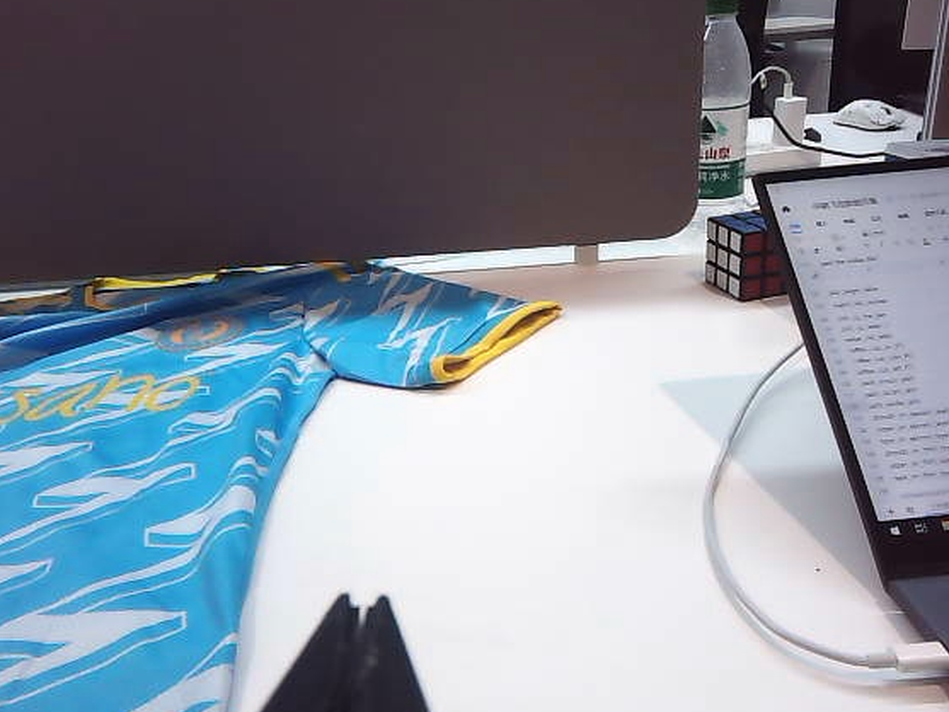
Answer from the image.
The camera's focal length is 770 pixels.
(1) How far must you still advance to be level with the laptop @ [893, 363], in cm? Answer in a sentence.
Solution: Along the tool axis, the laptop @ [893, 363] sits beyond the tool tip by 24.1 centimeters.
(2) Which way should the end effector shift to line up with the laptop @ [893, 363], left or right? Answer in a sentence.
Solution: To line up with the laptop @ [893, 363], the gripper must shift right.
